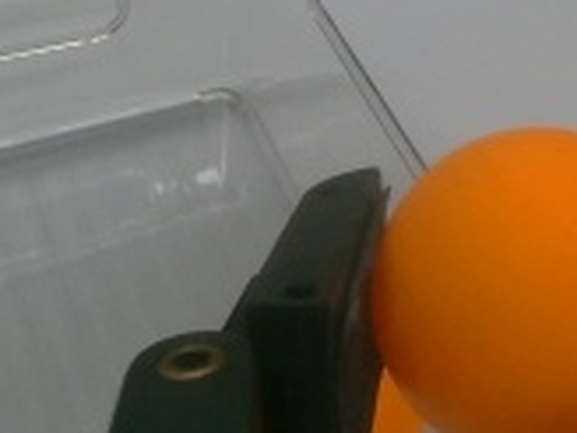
Operator: Which is the more distant of the spot at pixel (x=300, y=367) and the spot at pixel (x=466, y=26)?
A) the spot at pixel (x=466, y=26)
B) the spot at pixel (x=300, y=367)
Robot: A
Operator: Quick sanity check: the smooth orange plastic ball near (x=533, y=293) more than 50 mm out from the camera?
A) Yes
B) No
Robot: A
Operator: am i right that the spot at pixel (x=19, y=8) is further from camera than the spot at pixel (x=61, y=304)
A) Yes
B) No
Robot: A
Operator: What's nearer the camera in this picture, the spot at pixel (x=82, y=339) or the spot at pixel (x=536, y=205)?
A) the spot at pixel (x=82, y=339)
B) the spot at pixel (x=536, y=205)
Robot: B
Operator: How long would a straight line from the smooth orange plastic ball near (x=533, y=293) to the spot at pixel (x=536, y=205) be?
Robot: 8 mm
